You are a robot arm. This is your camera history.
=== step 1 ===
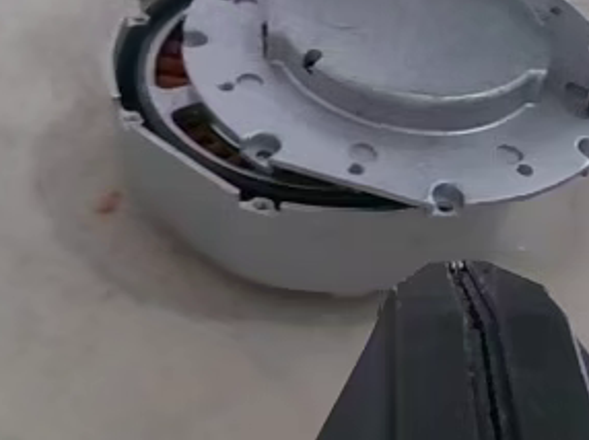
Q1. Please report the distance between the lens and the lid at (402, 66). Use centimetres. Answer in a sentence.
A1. The lid at (402, 66) lies at roughly 16 centimeters from the camera.

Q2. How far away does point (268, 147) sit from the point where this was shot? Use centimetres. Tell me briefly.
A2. Point (268, 147) has a depth from the camera of 16 centimeters.

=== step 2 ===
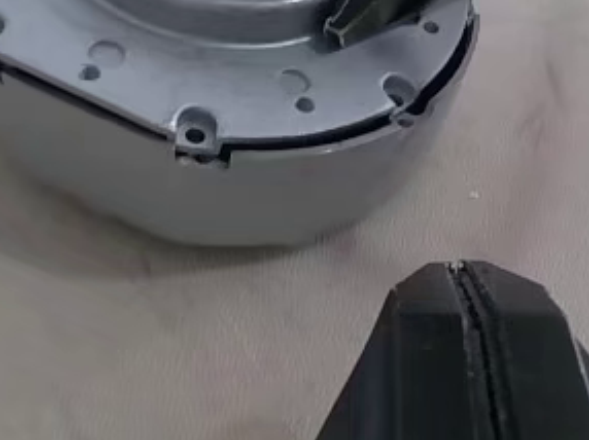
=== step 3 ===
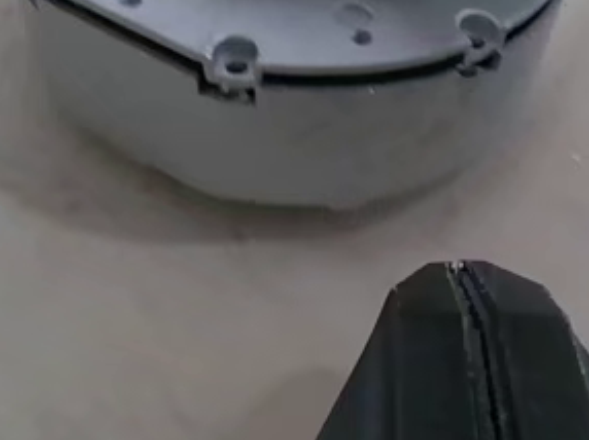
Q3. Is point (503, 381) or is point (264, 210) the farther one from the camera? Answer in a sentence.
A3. Between point (503, 381) and point (264, 210), the greater distance from the camera belongs to point (264, 210).

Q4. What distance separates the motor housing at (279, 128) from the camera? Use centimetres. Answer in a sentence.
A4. The camera sees the motor housing at (279, 128) at a depth of 12 centimeters.

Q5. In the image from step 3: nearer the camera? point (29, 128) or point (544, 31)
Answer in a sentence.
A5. Measured from the camera, the closer of point (29, 128) and point (544, 31) is point (544, 31).

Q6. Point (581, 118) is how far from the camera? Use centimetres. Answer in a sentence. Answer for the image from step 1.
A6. The distance between the camera and point (581, 118) comes out to 17 centimeters.

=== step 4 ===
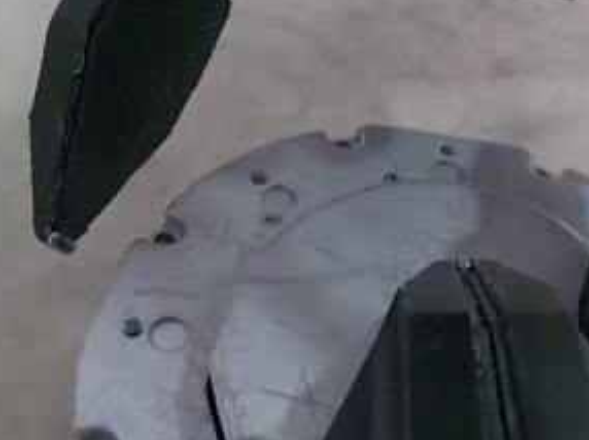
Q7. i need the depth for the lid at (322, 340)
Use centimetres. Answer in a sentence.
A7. In camera coordinates, the lid at (322, 340) has a depth of 11 centimeters.

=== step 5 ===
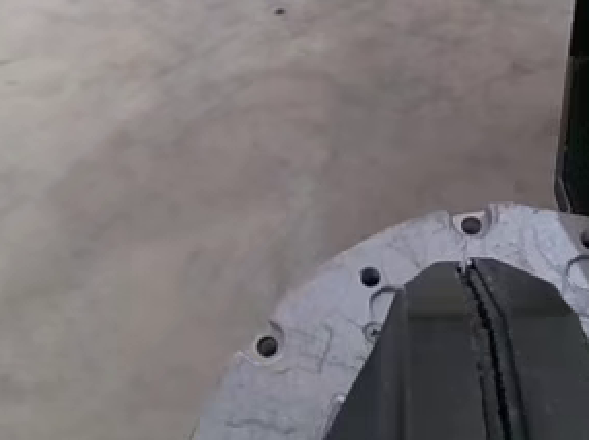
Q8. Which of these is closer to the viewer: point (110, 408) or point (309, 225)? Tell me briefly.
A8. Depth-wise, of point (110, 408) and point (309, 225), the nearer is point (110, 408).

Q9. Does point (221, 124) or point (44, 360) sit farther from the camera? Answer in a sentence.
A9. Given point (221, 124) and point (44, 360), the farther one from the lens is point (221, 124).

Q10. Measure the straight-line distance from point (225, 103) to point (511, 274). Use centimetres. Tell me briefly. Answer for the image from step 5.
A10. The estimated distance from point (511, 274) to point (225, 103) is 11 centimeters.

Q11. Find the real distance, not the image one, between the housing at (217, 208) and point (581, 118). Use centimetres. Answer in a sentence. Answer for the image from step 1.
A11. In the real scene, the housing at (217, 208) and point (581, 118) are separated by 8 centimeters, point to point.

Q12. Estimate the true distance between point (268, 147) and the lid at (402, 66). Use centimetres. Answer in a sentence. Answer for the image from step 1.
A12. The real-world distance between point (268, 147) and the lid at (402, 66) is approximately 3 centimeters.

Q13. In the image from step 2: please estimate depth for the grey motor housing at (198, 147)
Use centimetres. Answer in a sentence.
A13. In camera coordinates, the grey motor housing at (198, 147) has a depth of 12 centimeters.

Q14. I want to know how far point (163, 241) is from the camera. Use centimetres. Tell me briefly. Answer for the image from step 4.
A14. Point (163, 241) lies at roughly 13 centimeters from the camera.

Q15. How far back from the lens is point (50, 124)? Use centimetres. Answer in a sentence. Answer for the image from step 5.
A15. The estimated depth of point (50, 124) from the camera is 19 centimeters.

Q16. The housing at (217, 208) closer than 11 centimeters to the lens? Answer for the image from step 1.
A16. no

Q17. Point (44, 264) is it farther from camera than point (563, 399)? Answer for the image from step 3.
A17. yes

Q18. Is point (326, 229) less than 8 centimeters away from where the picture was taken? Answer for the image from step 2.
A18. no

